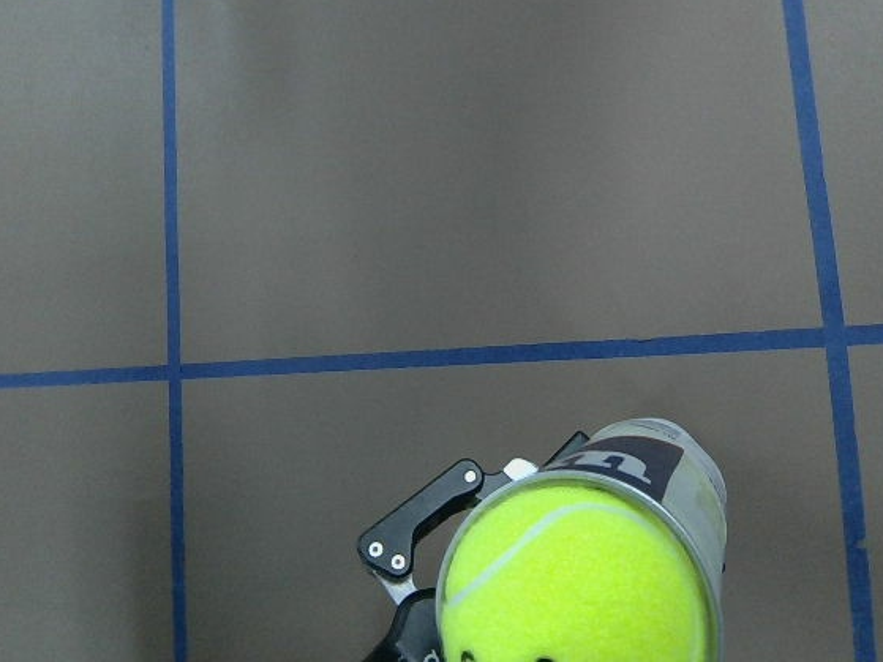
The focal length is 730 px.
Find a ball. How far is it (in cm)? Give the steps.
Pixel: (563, 571)
Edges: (441, 571), (697, 571)
Span in the image = 697 - 441 = 256 px
Real span ≈ 6.4 cm
Depth = focal length * real span / span in the image = 730 * 6.4 / 256 = 18.2 cm
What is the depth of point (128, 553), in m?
0.484
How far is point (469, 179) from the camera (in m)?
0.435
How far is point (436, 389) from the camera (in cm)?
43.1
